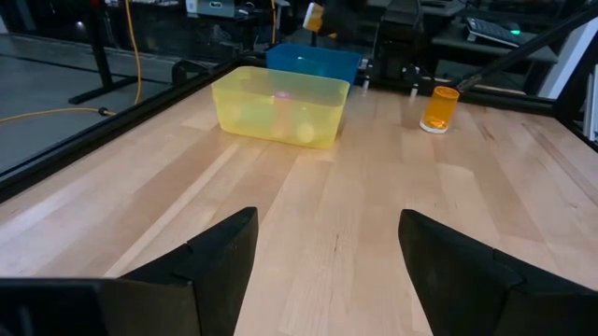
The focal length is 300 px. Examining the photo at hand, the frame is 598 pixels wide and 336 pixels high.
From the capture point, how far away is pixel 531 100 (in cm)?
70.0

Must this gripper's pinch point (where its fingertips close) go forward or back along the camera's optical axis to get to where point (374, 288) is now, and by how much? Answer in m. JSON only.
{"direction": "forward", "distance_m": 0.146}

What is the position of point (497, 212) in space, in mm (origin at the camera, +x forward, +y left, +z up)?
(360, -235, -50)

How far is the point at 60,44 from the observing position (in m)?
3.75

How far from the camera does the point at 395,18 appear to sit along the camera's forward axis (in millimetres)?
622

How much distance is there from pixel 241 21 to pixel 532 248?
6.981ft

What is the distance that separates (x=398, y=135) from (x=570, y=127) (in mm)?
413

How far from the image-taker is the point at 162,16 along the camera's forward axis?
2.08 metres

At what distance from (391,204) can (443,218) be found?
0.195ft

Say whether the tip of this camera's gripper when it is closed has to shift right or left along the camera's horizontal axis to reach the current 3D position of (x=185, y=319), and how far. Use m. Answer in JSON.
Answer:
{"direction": "left", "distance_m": 0.032}

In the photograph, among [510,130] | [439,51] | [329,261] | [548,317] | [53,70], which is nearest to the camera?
[548,317]

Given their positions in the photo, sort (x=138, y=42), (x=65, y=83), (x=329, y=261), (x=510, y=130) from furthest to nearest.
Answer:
(x=138, y=42) > (x=65, y=83) > (x=510, y=130) > (x=329, y=261)

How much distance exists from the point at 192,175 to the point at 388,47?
0.52 m

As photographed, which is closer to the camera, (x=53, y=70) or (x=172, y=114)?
(x=172, y=114)

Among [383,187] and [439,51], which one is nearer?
[383,187]

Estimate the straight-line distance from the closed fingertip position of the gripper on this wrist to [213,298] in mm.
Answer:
51

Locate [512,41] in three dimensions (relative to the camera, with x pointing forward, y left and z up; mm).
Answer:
(977, -690, 422)

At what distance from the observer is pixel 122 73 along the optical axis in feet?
10.38

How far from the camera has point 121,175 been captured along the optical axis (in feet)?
1.16

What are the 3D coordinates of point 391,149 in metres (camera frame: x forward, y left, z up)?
(0.474, -0.140, 0.032)

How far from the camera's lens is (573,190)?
0.42m

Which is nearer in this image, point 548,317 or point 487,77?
point 548,317

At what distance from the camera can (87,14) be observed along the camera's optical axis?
2.31 m

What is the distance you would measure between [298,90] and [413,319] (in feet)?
1.31

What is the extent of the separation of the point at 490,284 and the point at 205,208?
29.6 centimetres

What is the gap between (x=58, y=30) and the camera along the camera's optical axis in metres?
3.60

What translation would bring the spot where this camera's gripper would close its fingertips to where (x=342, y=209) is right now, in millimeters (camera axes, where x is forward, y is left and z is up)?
(231, -36, -25)
